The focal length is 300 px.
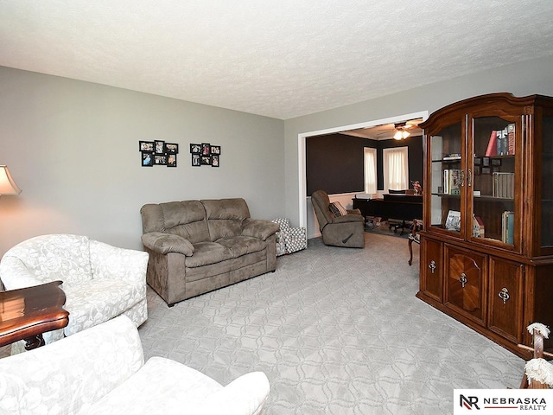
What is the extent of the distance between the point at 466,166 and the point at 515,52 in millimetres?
1294

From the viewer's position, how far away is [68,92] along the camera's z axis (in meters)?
3.45

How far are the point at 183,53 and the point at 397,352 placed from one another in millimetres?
3151

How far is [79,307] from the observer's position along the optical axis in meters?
2.15

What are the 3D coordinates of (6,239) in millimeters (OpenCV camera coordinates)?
(-2825, 330, 3137)

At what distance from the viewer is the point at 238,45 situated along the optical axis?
8.61ft

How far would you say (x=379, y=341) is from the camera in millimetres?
2498

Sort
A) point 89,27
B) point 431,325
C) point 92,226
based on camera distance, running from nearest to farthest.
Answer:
point 89,27 → point 431,325 → point 92,226

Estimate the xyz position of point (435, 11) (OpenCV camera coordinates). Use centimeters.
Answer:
(115, -141, 216)

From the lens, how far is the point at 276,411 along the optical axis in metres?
1.76

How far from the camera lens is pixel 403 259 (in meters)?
4.96

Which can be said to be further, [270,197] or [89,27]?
[270,197]

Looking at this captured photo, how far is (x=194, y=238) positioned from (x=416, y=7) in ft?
11.4

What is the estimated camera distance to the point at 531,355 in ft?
7.14

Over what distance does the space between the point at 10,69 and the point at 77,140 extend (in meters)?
0.87

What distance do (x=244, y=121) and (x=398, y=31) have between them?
3.26 metres

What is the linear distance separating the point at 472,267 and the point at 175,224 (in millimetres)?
3408

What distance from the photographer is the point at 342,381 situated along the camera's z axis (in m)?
2.01

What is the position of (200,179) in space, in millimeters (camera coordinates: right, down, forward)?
(-1207, -443, 4730)

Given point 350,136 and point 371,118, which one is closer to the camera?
point 371,118

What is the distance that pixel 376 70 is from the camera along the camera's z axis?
3309mm

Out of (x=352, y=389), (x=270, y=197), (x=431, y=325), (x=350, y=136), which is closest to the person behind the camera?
(x=352, y=389)

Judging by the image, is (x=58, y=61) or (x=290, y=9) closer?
(x=290, y=9)
